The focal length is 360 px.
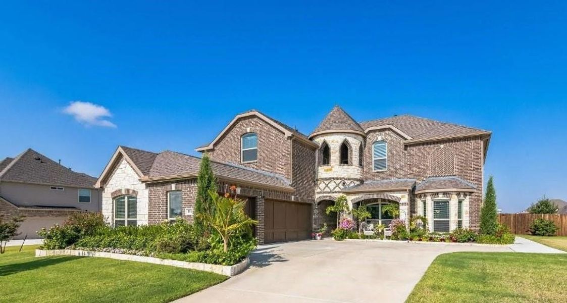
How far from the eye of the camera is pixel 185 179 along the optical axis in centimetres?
1550

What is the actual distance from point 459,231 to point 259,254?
37.1 feet

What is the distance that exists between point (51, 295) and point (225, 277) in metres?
3.79

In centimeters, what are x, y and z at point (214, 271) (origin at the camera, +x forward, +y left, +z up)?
(980, 188, -325)

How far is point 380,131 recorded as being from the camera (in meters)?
24.4

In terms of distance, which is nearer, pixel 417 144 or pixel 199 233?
pixel 199 233

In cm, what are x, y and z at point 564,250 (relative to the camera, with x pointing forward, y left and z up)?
(1570, -1220, -429)

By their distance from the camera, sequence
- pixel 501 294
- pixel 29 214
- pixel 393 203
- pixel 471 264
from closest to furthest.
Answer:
1. pixel 501 294
2. pixel 471 264
3. pixel 393 203
4. pixel 29 214

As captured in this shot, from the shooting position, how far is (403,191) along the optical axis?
20.8 metres

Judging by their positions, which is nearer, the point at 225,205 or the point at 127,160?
the point at 225,205

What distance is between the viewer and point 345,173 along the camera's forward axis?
2347 centimetres

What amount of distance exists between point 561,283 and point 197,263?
915cm

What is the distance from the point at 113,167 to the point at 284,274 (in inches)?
458

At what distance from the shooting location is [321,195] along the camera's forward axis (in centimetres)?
2336

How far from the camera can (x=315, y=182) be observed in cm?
2352

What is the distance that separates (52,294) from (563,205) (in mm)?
72443

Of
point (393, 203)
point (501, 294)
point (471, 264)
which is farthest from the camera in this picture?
point (393, 203)

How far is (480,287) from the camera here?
801cm

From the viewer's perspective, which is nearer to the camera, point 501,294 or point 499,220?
point 501,294

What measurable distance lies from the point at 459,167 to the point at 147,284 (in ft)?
61.7

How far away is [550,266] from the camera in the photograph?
10.6m

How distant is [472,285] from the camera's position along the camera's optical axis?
818cm

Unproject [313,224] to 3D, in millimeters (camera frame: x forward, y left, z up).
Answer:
(22719, -1904, -4617)
